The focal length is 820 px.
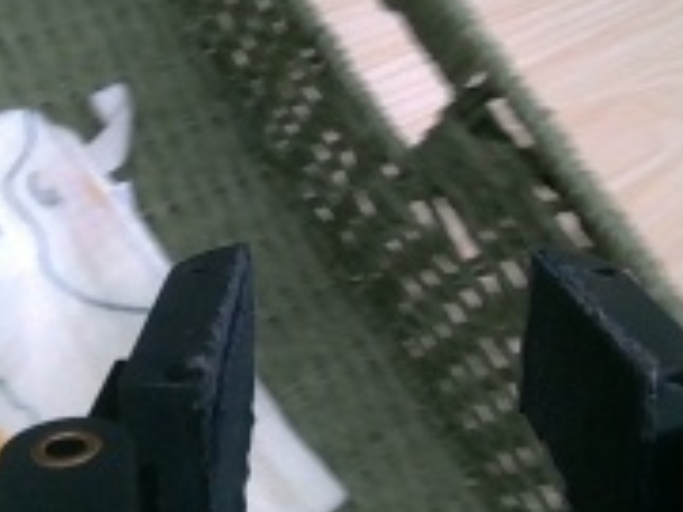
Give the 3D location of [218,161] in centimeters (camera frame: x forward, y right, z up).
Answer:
(27.2, -4.1, 3.1)

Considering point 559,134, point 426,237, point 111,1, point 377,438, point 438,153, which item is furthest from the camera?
point 111,1

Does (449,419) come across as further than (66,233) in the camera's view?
Yes

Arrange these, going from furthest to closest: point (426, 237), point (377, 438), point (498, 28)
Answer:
point (498, 28) > point (377, 438) > point (426, 237)

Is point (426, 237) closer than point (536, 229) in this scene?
No

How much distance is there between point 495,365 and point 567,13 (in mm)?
212

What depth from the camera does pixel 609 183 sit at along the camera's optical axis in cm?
33.4

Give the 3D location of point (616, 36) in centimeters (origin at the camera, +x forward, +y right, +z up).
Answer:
(37.5, 12.4, 10.0)

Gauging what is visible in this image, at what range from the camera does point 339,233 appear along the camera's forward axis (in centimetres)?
25.8

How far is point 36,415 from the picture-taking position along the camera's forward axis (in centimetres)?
20.8

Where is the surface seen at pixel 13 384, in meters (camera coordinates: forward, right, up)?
(0.207, -0.084, -0.033)

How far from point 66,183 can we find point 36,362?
0.05 meters

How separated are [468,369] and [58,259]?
0.12 metres

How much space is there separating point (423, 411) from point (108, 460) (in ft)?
0.65

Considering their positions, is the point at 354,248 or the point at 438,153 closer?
the point at 438,153

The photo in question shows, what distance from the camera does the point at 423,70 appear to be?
32.6 cm

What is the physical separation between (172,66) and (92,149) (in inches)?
1.93

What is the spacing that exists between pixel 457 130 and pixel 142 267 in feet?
0.32

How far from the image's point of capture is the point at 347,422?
0.25 m

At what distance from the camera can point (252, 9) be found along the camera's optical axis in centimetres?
24.5

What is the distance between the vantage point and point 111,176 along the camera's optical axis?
0.845 ft

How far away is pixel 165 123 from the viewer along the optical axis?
272 mm

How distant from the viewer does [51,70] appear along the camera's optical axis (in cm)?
26.6
